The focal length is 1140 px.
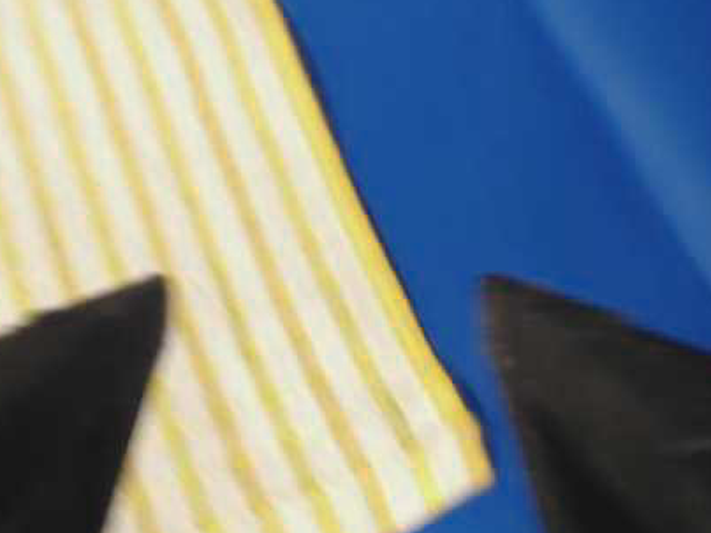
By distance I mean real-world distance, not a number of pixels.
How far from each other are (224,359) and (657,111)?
14.8cm

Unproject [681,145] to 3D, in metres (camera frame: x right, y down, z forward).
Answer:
(0.096, -0.036, 0.337)

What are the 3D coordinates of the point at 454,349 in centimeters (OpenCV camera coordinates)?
(2.7, 2.2, 31.2)

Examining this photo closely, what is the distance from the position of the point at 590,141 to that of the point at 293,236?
0.09m

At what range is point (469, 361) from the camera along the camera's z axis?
310mm

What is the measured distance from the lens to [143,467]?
0.977 feet

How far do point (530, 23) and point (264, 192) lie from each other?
0.10m

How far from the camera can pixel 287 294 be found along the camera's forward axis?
0.32 metres

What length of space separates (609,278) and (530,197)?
3.3 cm

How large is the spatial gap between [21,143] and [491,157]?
0.461ft

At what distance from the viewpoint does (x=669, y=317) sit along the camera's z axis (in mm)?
313

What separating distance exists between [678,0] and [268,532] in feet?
0.68

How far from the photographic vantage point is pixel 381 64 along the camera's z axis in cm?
35.4

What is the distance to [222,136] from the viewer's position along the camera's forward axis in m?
0.34

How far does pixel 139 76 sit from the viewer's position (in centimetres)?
35.2

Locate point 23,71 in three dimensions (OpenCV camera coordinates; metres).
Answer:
(-0.103, -0.061, 0.353)

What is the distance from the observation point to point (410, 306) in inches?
12.57

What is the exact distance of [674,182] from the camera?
33.2 centimetres
